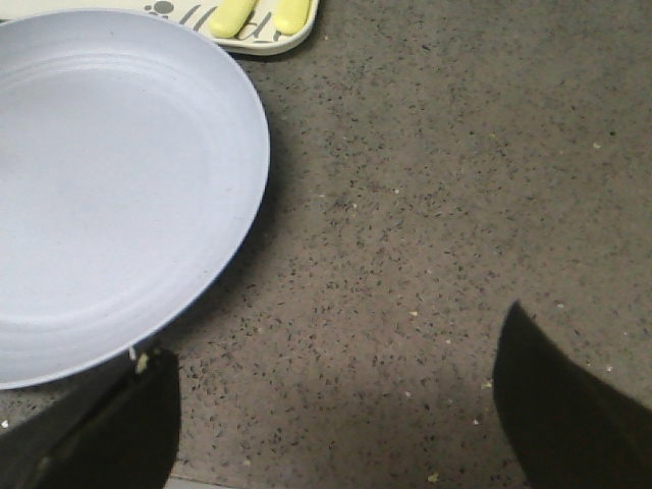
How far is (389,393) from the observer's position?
0.751ft

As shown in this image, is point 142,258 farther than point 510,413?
Yes

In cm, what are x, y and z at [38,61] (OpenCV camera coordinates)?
(-17.4, -10.5, 31.0)

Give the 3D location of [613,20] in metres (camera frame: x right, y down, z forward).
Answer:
(0.199, -0.145, 0.346)

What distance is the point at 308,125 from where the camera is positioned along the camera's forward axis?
303mm

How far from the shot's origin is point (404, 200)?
278 mm

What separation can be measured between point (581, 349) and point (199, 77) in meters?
0.25

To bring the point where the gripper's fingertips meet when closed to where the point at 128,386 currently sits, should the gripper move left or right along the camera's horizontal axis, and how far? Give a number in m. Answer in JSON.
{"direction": "left", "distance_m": 0.038}

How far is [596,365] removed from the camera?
235 mm

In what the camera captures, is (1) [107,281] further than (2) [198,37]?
No

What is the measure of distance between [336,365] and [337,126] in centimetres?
14.3

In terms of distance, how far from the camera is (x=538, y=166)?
0.29 meters

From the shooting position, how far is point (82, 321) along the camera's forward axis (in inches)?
9.45

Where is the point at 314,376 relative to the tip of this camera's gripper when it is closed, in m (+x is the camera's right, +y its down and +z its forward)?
(-0.007, 0.035, 0.116)

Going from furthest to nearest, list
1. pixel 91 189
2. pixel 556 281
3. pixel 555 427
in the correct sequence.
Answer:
pixel 91 189 > pixel 556 281 > pixel 555 427

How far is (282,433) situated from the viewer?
0.726 ft

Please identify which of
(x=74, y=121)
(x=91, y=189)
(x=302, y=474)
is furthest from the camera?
(x=74, y=121)

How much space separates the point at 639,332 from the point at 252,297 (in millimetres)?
188

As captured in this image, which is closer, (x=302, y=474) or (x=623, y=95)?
(x=302, y=474)

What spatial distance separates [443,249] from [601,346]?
0.09 metres

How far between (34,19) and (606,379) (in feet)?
1.20

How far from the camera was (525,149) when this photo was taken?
294mm

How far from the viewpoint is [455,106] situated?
310 millimetres

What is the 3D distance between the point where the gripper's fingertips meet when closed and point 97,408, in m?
0.05

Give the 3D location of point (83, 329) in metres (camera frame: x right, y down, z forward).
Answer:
(-0.112, 0.045, 0.236)

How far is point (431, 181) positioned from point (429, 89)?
70 millimetres

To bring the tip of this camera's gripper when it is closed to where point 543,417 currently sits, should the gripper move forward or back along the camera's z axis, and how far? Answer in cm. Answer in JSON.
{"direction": "back", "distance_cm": 2.6}
